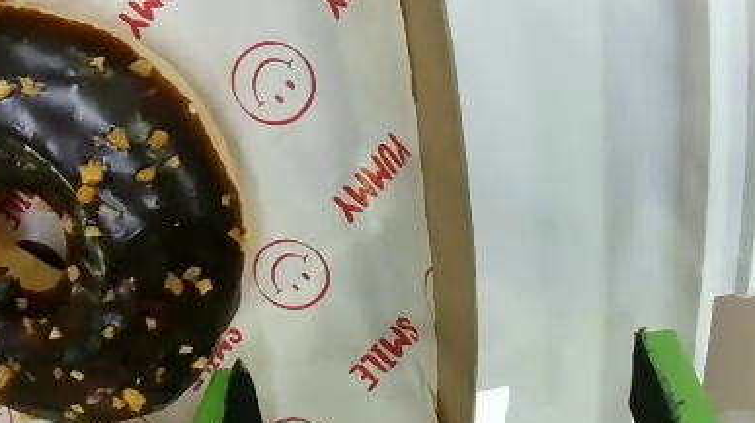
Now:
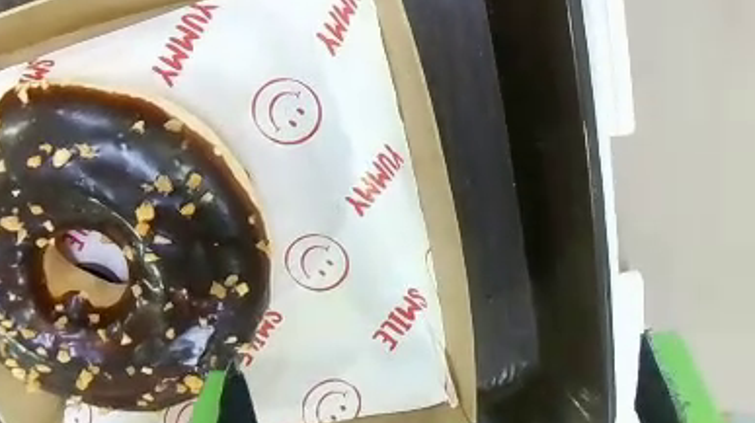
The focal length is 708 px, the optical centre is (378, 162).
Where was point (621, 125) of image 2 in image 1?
[749, 273]
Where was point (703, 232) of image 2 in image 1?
out of view
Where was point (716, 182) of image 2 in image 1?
out of view
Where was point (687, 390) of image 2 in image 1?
on the gripper
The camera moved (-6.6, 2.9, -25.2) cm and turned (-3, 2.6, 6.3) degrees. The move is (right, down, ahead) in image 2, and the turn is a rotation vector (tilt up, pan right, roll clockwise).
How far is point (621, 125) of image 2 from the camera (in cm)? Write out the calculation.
Same point in image 1: (749, 273)
Lens distortion: too large to triangulate
Depth by eye ≈ 39.1 cm
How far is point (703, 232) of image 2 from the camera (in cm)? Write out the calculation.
Same point in image 1: out of view, so can't triangulate
Depth by eye ≈ 45.4 cm
